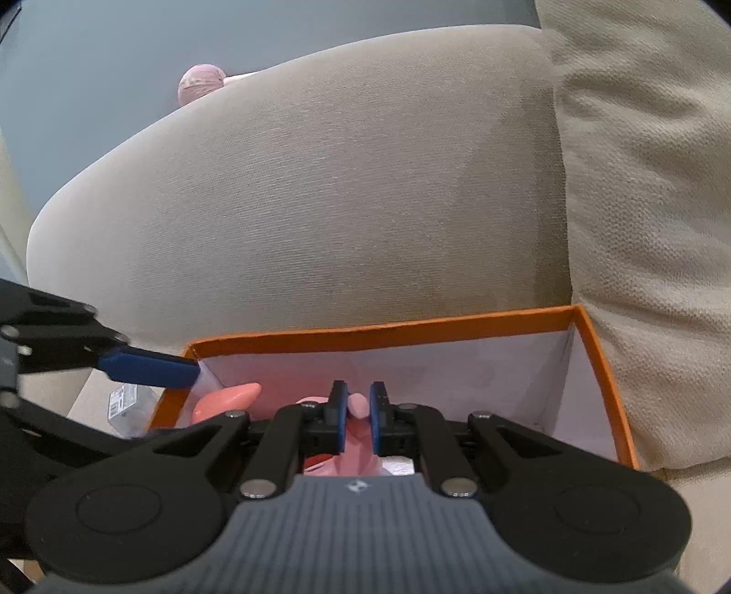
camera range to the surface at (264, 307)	29.4 cm
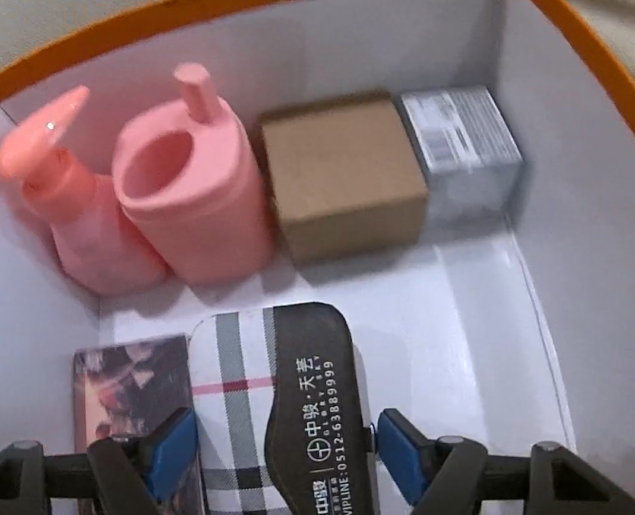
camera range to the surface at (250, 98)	16.2 cm
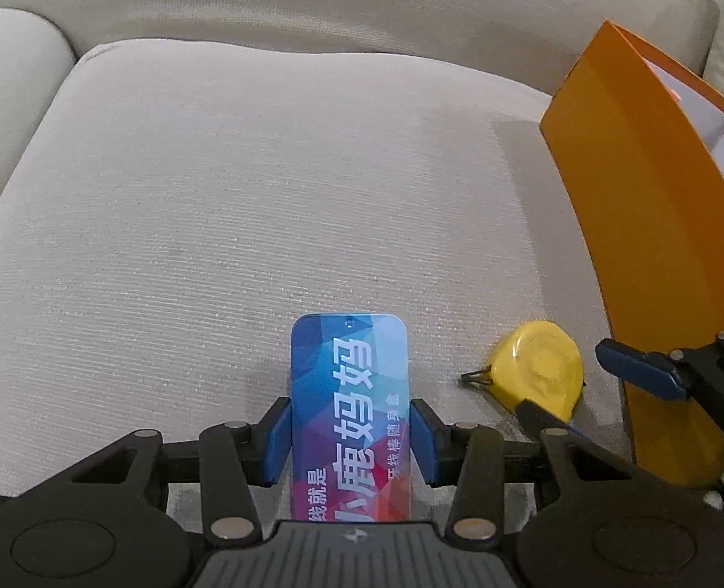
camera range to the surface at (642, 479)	6.1 cm
